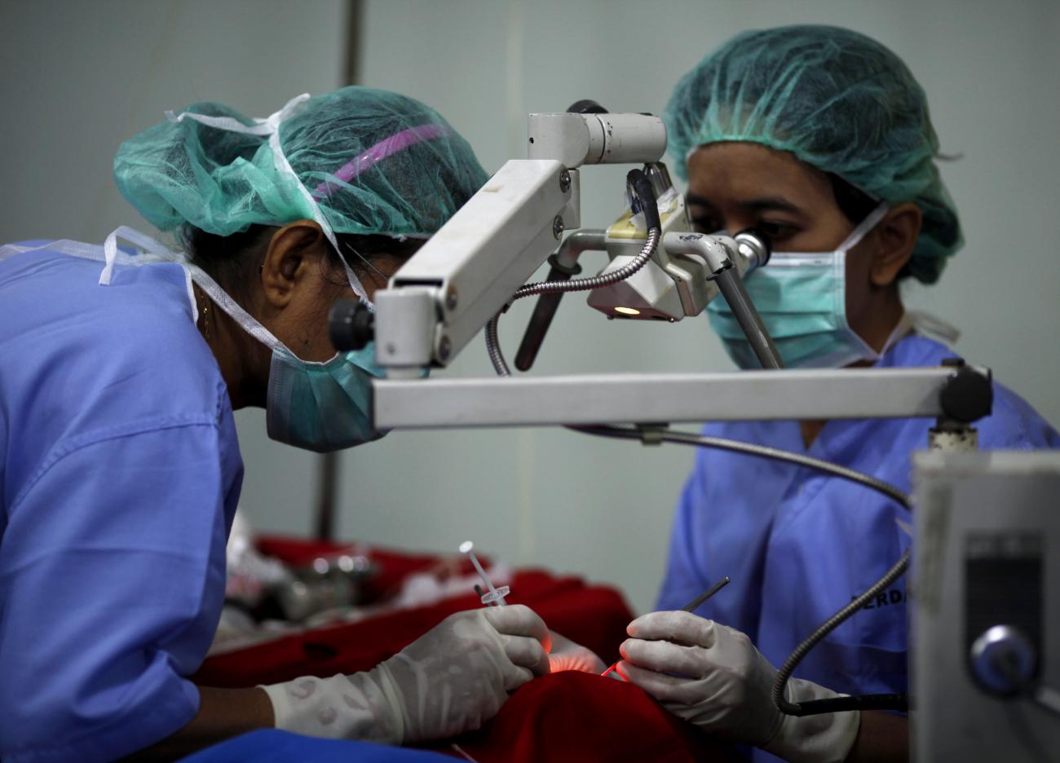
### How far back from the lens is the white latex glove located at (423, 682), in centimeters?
Close to 103.0 cm.

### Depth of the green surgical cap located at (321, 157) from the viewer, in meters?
It's about 1.142 m away.

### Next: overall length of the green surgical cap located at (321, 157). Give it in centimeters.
Roughly 29.0 cm.

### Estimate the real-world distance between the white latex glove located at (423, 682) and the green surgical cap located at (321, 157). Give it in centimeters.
I get 41.7 cm.

